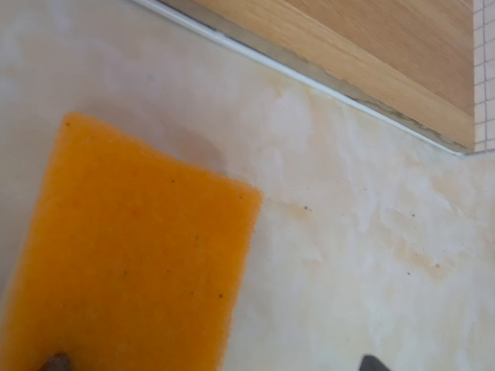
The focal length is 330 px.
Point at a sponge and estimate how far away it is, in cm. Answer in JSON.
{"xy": [121, 294], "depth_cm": 9.9}
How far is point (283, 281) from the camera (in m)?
0.147
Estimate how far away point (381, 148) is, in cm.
18.8
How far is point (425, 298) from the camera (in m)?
0.193
